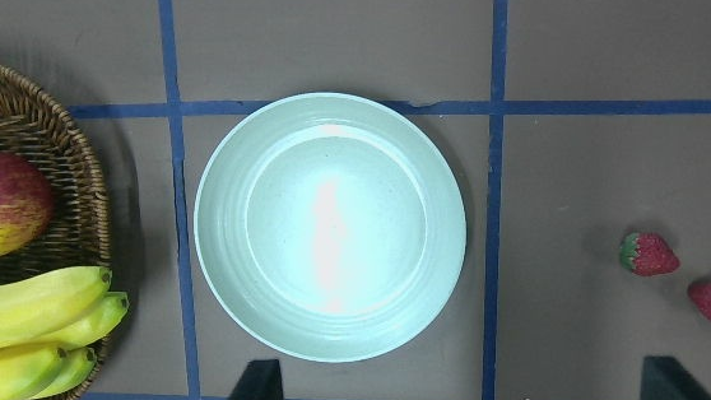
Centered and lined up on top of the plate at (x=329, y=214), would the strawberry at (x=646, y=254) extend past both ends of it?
no

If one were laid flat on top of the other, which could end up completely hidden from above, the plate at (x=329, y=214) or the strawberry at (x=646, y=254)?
the strawberry

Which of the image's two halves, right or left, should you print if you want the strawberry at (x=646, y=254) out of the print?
left

